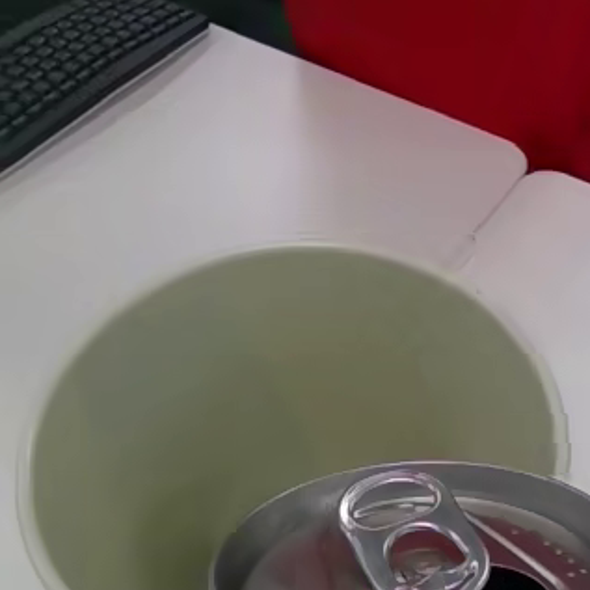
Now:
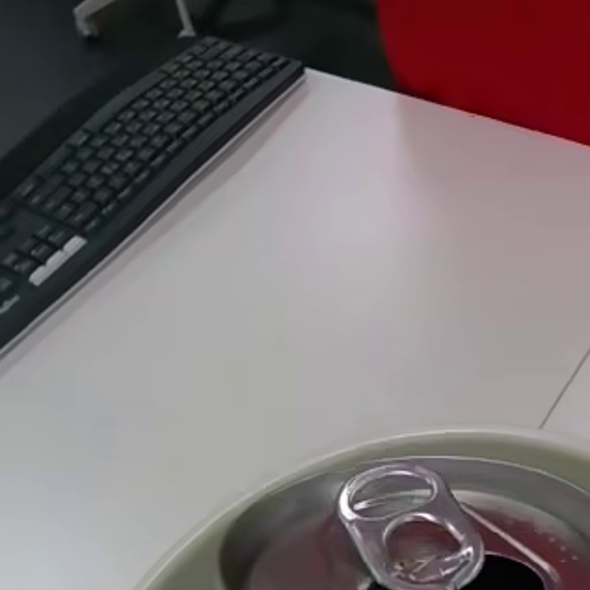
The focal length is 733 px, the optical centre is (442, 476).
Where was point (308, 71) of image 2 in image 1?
[211, 26]
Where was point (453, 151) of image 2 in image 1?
[340, 110]
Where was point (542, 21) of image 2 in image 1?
[420, 7]
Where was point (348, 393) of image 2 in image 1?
hidden
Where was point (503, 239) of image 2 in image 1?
[378, 184]
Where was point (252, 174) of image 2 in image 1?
[157, 108]
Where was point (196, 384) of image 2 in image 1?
[100, 278]
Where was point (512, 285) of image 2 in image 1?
[384, 221]
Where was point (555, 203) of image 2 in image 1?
[424, 161]
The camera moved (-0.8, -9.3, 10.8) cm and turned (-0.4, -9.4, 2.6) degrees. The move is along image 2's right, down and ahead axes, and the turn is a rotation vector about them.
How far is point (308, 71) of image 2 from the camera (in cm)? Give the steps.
Same point in image 1: (211, 26)
Lens distortion: too large to triangulate
Estimated depth ≈ 74.3 cm
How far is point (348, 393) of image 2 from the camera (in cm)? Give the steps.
Same point in image 1: hidden, so can't triangulate
Estimated depth ≈ 53.1 cm
